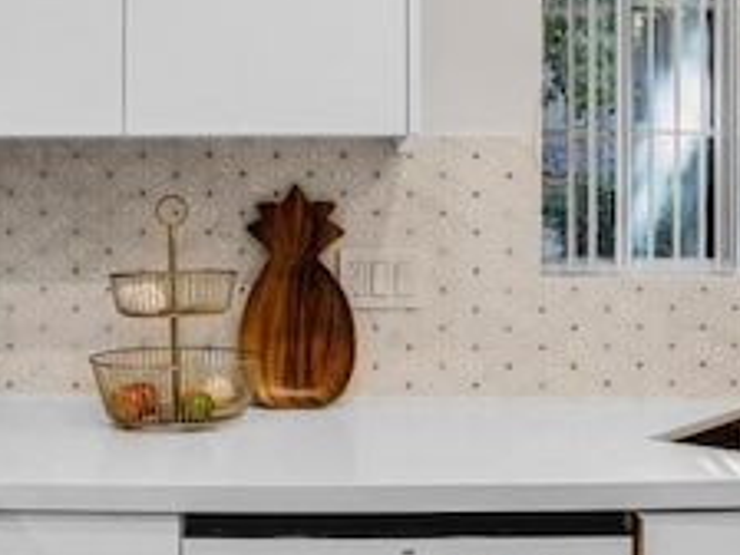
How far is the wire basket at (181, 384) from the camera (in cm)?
168.3
